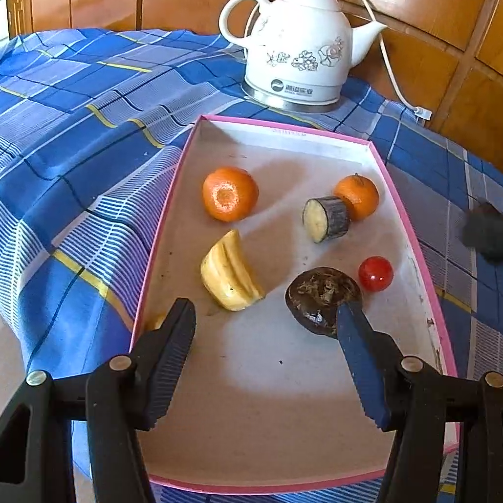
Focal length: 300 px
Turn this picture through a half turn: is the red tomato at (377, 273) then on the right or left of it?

left

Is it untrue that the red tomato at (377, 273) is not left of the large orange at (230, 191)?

no

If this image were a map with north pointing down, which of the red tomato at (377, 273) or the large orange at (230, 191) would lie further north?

the red tomato

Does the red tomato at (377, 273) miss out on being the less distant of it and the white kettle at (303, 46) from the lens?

no

